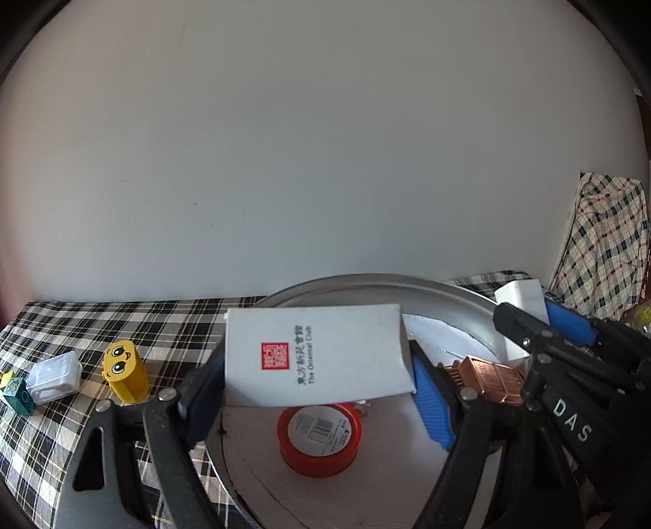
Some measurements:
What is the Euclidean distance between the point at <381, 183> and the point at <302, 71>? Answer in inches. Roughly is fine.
Approx. 7 in.
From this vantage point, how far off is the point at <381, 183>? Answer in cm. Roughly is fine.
Approx. 31 cm.
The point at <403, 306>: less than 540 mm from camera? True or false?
True.
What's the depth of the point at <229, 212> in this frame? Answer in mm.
Approx. 298 mm.
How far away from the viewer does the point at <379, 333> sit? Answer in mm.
Approx. 100 mm.
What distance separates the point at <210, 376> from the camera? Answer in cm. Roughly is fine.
Approx. 8 cm.
